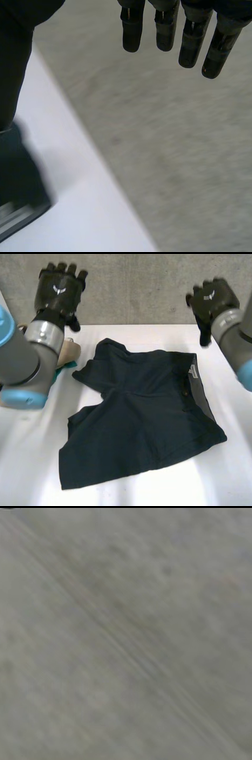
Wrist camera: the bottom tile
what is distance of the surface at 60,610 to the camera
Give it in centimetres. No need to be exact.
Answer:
59
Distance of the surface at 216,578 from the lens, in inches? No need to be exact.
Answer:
25
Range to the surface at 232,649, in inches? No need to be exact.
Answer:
24
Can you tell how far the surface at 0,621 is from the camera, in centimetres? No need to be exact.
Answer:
58
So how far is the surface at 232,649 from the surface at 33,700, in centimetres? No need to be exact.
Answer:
27
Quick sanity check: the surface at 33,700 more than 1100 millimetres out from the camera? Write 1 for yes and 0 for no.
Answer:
0
